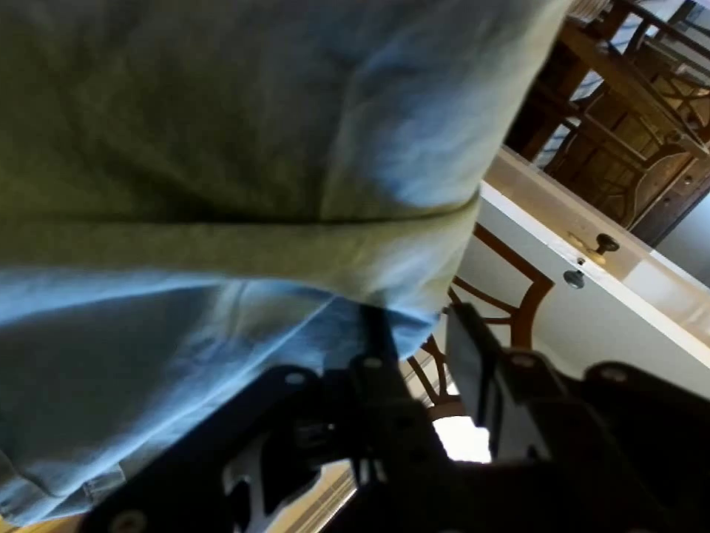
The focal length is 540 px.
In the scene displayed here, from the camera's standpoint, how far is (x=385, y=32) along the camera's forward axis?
0.100 meters

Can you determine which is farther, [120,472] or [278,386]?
[120,472]

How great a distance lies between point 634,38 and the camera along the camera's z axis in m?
2.120

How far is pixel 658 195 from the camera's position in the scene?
321.1 centimetres

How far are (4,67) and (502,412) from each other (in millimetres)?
128

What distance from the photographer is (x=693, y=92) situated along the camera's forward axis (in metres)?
2.345

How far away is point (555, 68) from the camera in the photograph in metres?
2.508

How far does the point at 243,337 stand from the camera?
13.7 cm

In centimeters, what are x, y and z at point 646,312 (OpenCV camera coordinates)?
(67.0, 10.7, 129.7)

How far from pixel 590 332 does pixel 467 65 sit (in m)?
1.731

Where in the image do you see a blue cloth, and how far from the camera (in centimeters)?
(142, 149), 11.6 centimeters

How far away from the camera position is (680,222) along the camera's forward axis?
11.349ft

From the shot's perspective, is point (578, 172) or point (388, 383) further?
point (578, 172)

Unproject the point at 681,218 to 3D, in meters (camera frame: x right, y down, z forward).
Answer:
(1.982, -0.290, 3.436)

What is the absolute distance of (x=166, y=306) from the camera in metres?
0.133

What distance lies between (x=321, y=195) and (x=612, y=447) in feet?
0.243

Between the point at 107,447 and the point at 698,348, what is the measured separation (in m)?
1.400

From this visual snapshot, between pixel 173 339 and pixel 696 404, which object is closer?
pixel 696 404
